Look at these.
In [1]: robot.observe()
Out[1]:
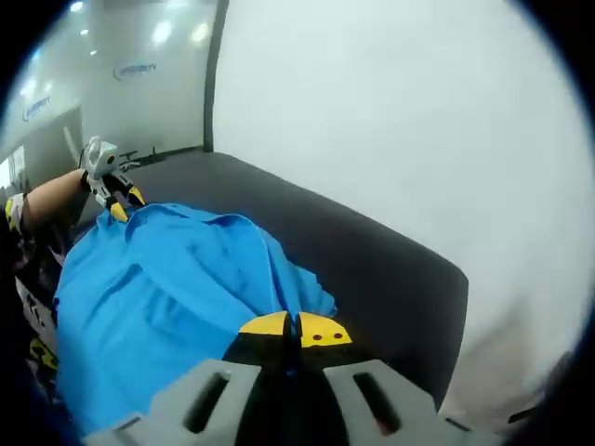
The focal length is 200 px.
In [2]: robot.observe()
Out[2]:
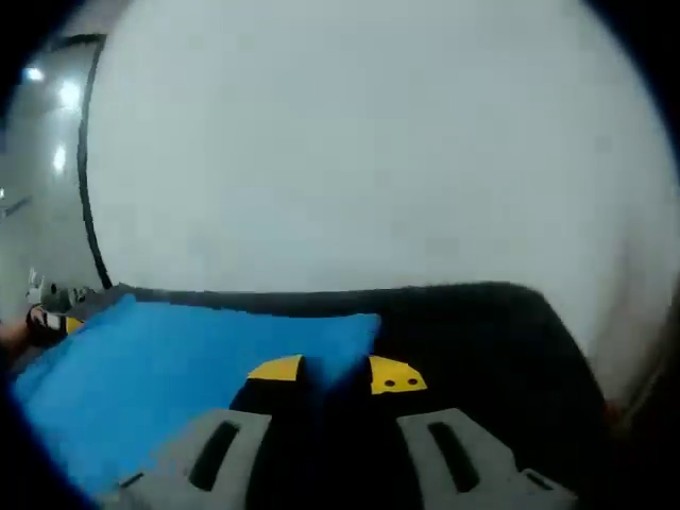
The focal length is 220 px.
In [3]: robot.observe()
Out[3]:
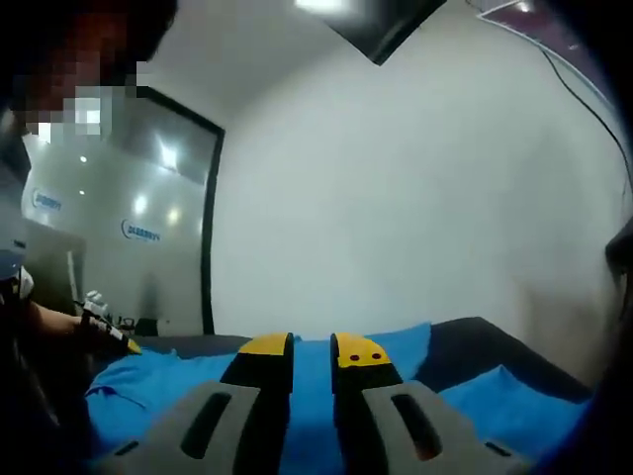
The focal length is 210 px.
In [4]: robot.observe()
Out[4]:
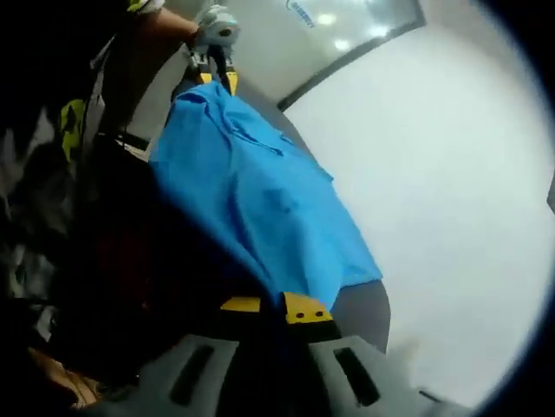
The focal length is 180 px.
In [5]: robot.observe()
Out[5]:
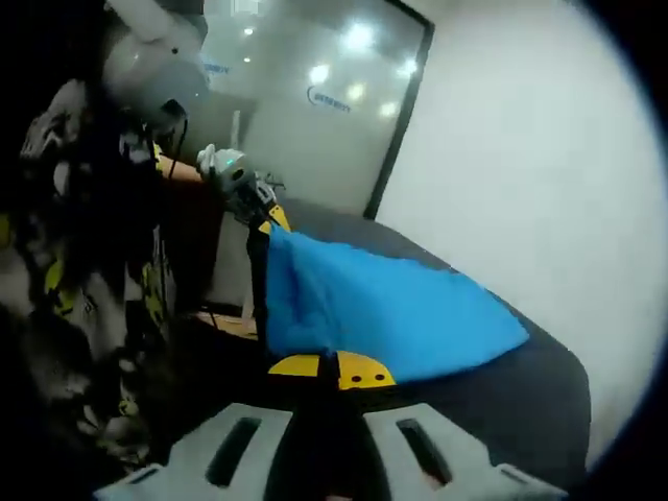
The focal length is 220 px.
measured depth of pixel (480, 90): 631 mm.
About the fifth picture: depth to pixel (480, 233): 665 mm.
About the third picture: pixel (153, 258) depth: 887 mm.
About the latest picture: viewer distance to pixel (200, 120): 781 mm.
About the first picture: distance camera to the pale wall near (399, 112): 336 mm.
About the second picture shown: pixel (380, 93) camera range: 150 mm.
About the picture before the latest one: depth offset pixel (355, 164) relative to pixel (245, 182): 570 mm.
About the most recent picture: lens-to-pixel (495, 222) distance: 614 mm.
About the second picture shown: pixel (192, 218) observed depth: 271 mm.
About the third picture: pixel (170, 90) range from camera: 997 mm.
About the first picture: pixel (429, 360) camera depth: 158 mm.
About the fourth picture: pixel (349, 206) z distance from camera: 736 mm.
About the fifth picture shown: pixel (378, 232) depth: 859 mm.
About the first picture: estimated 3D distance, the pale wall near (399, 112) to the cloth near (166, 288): 520 mm.
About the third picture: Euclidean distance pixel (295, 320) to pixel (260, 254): 346 mm.
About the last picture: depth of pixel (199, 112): 759 mm.
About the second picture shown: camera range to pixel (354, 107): 162 mm.
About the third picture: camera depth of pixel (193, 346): 557 mm.
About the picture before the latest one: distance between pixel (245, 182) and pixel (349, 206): 648 mm.
